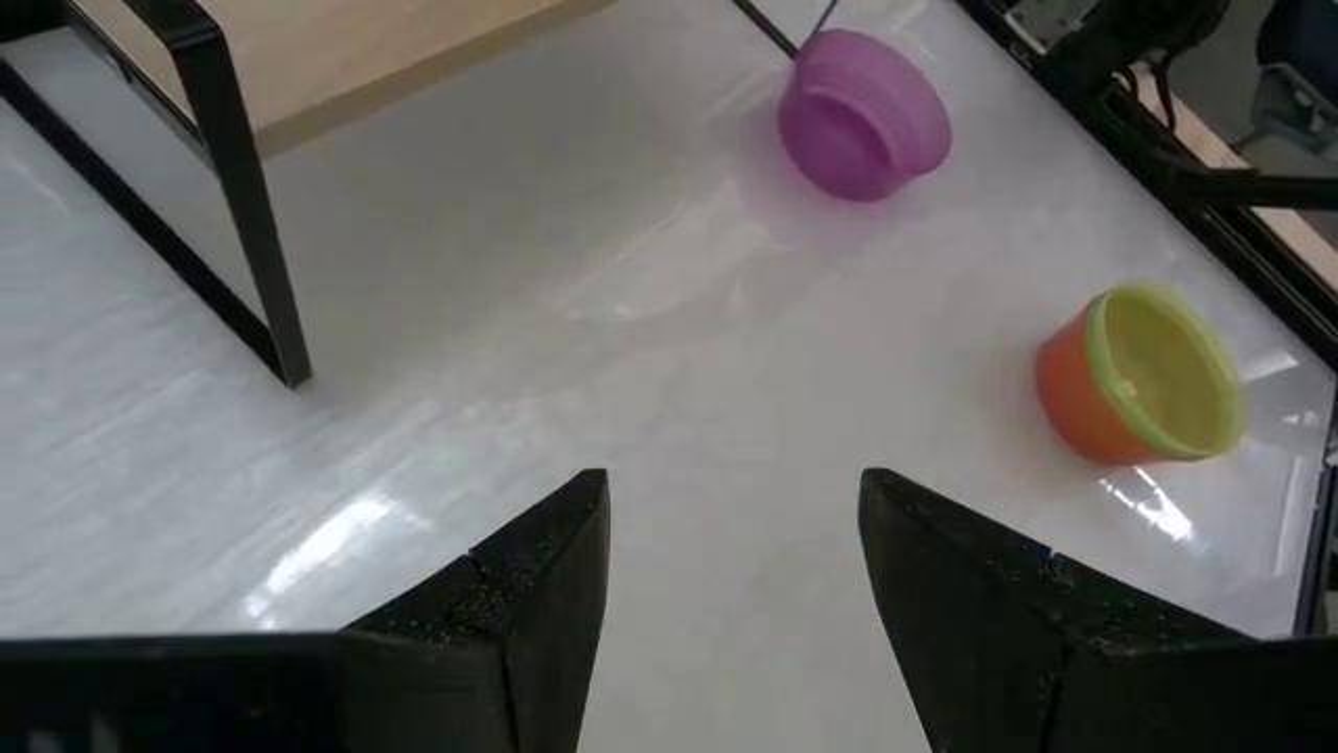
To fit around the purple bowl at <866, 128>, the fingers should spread 113 millimetres.
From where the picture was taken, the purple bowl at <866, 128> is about 482 millimetres away.
